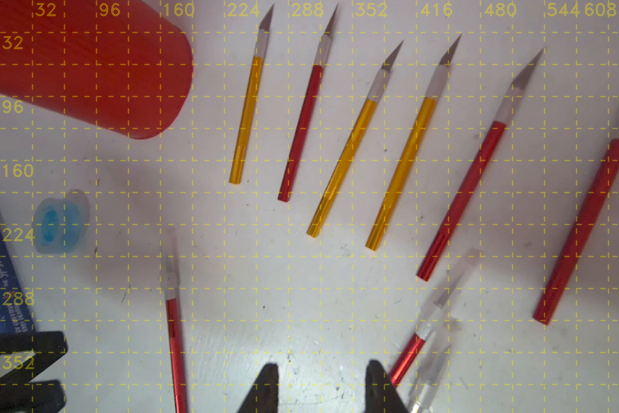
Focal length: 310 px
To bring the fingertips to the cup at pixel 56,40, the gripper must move 6.4 inches left, 3.5 inches up and 5.5 inches forward.
